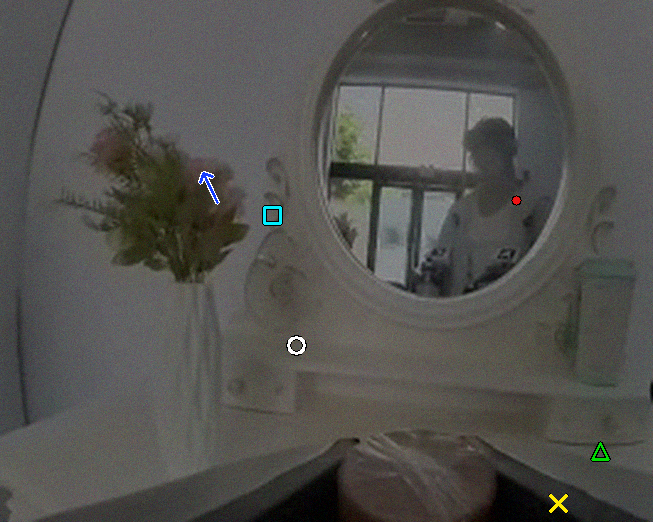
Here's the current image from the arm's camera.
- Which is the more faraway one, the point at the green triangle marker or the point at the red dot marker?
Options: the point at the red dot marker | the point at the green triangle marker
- the point at the red dot marker
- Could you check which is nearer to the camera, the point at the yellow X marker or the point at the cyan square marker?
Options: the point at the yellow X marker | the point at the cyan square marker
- the point at the yellow X marker
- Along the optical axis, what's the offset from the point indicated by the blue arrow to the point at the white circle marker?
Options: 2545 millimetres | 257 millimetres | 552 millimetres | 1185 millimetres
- 257 millimetres
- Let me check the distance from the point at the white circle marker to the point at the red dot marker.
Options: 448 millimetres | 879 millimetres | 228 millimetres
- 448 millimetres
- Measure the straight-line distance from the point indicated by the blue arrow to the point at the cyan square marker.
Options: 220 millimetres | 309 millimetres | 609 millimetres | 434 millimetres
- 309 millimetres
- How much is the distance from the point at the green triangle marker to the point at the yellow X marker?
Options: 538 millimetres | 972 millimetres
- 538 millimetres
